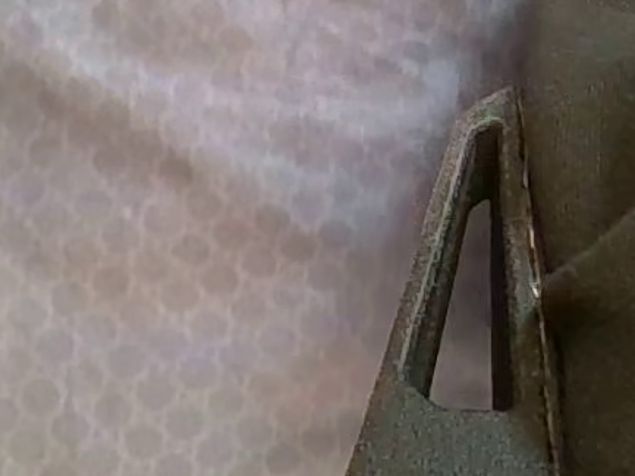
Where along the depth axis is pixel x=426, y=54, counting from the camera? Reply in plain English.
It's 8.2 inches away.

i need the depth for pixel x=129, y=157
Reply in plain English.
Depth: 7.3 inches.

Can you tell how far pixel x=233, y=25 is from the camera? Reply in plain English.
Somewhere near 7.7 inches.

Along the viewing direction, how far away is pixel x=389, y=286? Reply in plain English.
Looks like 7.7 inches.

distance camera pixel x=247, y=116
Reply in plain English.
Around 7.6 inches.

